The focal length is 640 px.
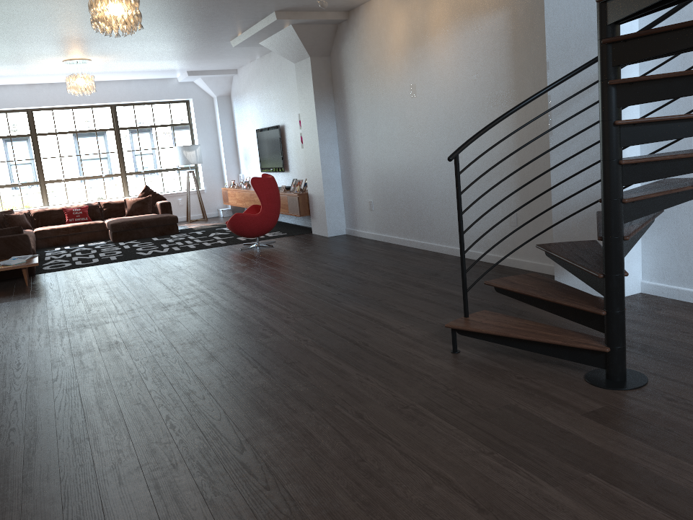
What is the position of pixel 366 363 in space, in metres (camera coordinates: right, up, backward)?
(0.12, -0.63, -3.85)

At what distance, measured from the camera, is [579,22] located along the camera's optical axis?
180 inches

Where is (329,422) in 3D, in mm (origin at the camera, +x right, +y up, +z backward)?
(-80, -784, -3092)

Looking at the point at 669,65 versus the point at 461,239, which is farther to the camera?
the point at 669,65

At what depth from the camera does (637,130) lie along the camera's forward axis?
299 centimetres

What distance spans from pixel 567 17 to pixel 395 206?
12.1 feet

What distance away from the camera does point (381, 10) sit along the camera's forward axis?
7.56m

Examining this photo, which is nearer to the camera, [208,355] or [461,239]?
[461,239]

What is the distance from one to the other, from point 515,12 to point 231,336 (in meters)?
3.68

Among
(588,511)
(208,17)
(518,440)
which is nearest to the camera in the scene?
(588,511)

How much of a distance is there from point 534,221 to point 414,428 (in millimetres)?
3344

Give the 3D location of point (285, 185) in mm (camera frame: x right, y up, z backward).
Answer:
(-1085, 1332, -11481)

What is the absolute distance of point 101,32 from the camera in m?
5.70

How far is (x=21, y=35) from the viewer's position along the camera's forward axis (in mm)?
7956

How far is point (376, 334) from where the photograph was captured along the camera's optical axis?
14.5ft

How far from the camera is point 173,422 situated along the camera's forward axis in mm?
3266

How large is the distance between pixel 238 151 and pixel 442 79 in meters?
7.88

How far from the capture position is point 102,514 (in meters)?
2.47

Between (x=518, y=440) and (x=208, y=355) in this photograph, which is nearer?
(x=518, y=440)

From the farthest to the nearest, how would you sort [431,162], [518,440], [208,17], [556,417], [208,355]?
[208,17]
[431,162]
[208,355]
[556,417]
[518,440]

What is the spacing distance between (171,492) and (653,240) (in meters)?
3.76

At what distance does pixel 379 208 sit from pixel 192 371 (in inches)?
189

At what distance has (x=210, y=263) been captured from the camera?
26.3ft
